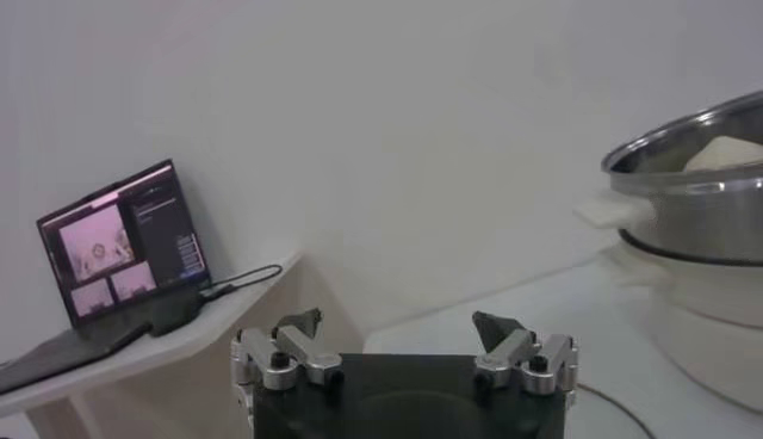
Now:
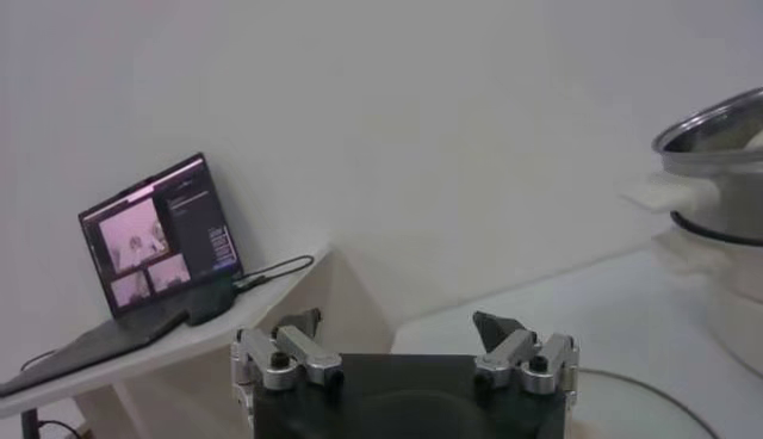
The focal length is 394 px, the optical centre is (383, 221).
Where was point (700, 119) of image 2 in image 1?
[644, 141]
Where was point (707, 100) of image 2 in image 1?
[656, 122]
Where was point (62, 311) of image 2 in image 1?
[16, 321]
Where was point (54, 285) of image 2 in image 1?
[7, 294]
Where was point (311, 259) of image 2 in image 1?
[280, 268]
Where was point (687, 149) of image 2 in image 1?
[631, 170]
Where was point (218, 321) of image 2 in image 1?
[183, 331]
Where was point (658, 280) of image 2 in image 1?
[612, 290]
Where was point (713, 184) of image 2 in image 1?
[650, 203]
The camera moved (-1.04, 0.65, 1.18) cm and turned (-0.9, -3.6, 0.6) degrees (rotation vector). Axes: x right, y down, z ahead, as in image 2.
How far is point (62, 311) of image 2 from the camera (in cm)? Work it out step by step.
Same point in image 1: (16, 321)
Lens distortion: small
Without the rotation = (16, 321) rotated by (0.9, 3.6, -0.6) degrees = (62, 313)
Disparity in y = 313 - 311 = 2 px, too small to triangulate
Depth ~ 98.4 cm
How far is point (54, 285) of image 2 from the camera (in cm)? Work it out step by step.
Same point in image 1: (7, 294)
Lens distortion: small
Without the rotation = (7, 294) rotated by (0.9, 3.6, -0.6) degrees = (53, 287)
Disparity in y = 287 - 285 = 2 px, too small to triangulate
Depth ~ 97.2 cm
